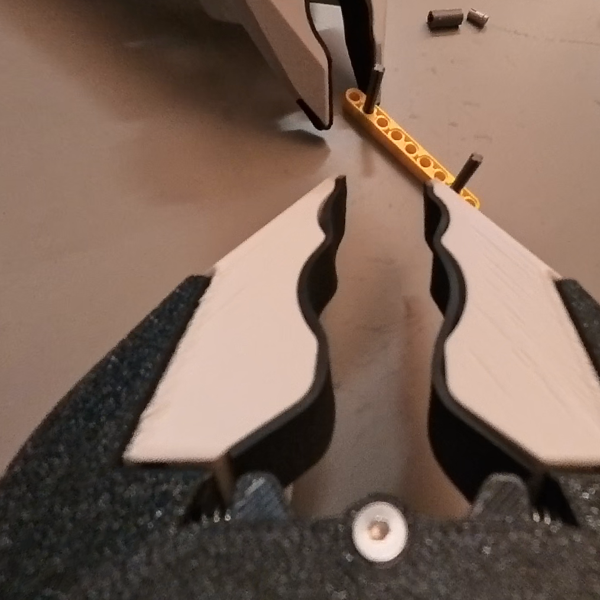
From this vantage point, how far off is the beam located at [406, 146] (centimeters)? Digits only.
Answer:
17.9
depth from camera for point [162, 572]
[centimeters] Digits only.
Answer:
5.7
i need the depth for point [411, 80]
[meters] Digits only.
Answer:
0.195
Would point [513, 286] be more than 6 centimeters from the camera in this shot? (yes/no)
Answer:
Yes
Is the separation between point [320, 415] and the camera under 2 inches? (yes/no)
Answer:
No
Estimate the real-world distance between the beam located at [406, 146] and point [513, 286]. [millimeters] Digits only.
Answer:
110
